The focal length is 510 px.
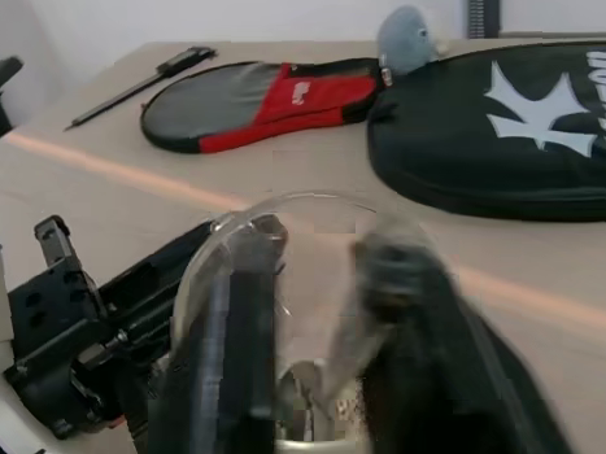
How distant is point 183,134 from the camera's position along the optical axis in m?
0.52

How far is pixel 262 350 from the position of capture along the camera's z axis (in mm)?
63

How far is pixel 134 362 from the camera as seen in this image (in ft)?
0.59

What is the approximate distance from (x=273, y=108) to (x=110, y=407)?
38.4 centimetres

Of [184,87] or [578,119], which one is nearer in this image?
[578,119]

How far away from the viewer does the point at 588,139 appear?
0.35 meters

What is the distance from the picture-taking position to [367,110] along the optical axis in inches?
18.96

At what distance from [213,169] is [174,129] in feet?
0.28

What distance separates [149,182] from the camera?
1.620ft

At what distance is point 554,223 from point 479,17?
19.09 inches

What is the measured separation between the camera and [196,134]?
51.1cm

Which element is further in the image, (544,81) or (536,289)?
(544,81)

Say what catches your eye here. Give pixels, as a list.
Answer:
- mug (292, 221)

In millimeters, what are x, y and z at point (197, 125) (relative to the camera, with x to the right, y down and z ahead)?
(-110, -107, 525)

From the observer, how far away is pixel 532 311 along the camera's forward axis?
29.6 cm

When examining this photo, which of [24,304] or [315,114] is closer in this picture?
[24,304]

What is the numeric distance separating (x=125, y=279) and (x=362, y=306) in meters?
0.14

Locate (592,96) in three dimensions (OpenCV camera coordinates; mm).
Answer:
(218, -99, 395)
